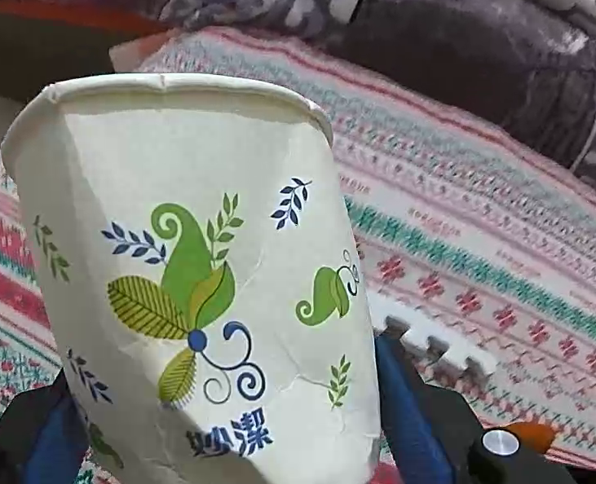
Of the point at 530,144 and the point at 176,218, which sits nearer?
the point at 176,218

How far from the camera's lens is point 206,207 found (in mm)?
88

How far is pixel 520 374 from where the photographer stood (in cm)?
29.8

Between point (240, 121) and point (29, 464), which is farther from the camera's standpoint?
point (240, 121)

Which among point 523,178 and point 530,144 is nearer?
point 523,178

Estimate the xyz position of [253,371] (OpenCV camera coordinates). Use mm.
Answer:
(-8, 24, 89)

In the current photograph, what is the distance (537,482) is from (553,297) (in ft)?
0.994

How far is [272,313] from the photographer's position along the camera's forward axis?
0.307 feet

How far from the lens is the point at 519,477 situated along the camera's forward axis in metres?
0.070

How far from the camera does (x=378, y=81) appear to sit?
1.481 feet

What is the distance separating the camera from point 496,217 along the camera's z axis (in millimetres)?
369

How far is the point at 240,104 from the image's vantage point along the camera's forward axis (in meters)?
0.095

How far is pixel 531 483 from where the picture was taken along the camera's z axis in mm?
68

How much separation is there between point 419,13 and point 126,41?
313 millimetres

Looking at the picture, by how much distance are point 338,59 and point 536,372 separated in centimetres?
32.7

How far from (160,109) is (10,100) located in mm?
776

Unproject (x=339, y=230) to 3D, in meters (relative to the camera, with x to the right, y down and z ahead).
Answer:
(0.009, -0.002, 0.107)

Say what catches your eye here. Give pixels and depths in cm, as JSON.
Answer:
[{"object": "crumpled white paper cup", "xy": [200, 301], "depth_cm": 8.6}, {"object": "patterned cloth", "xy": [453, 203], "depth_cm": 36.5}]
